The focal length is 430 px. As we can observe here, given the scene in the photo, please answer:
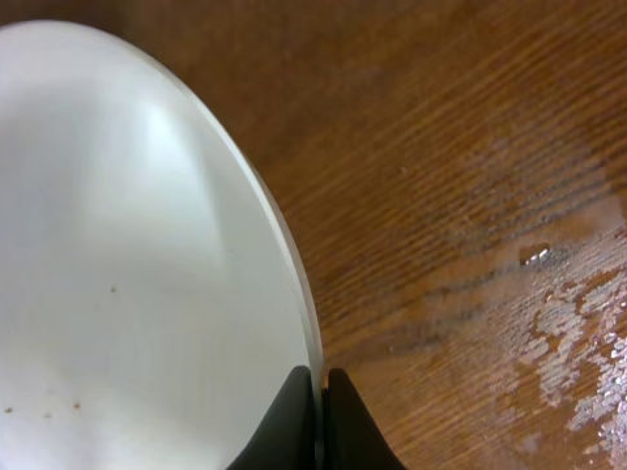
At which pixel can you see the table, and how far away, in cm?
[491,157], 14.6 cm

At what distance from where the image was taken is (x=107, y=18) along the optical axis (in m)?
0.162

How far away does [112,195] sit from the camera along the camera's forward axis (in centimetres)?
13.8

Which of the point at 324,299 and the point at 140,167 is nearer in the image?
the point at 140,167

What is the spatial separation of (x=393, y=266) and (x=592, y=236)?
6.8cm

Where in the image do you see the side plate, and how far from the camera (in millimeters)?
[85, 261], 145 millimeters

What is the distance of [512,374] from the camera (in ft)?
0.485

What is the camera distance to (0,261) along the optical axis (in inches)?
5.95

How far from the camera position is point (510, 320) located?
0.147 m

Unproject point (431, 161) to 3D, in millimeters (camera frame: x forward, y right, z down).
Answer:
(148, 42, -26)

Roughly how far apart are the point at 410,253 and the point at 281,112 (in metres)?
0.069

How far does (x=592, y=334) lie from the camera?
14.4 centimetres

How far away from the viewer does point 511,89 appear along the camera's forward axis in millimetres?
144

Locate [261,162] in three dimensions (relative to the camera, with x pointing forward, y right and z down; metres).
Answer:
(0.156, -0.019, -0.027)

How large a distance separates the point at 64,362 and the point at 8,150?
2.98 inches

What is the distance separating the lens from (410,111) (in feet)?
0.488

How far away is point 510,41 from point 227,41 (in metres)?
0.100
